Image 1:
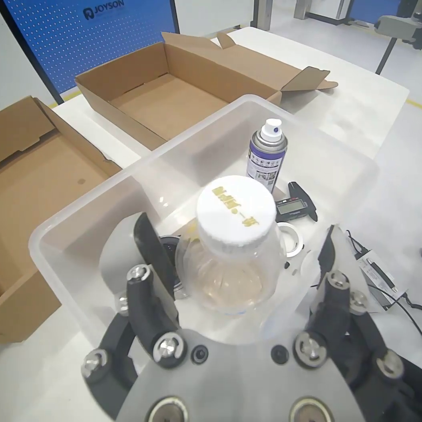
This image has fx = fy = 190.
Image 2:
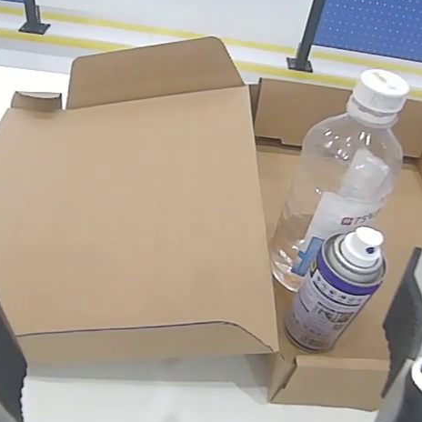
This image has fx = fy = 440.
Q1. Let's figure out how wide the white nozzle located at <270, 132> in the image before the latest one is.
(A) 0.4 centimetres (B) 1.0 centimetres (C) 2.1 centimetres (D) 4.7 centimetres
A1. C

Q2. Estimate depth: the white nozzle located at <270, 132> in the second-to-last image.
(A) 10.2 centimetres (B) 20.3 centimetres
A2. B

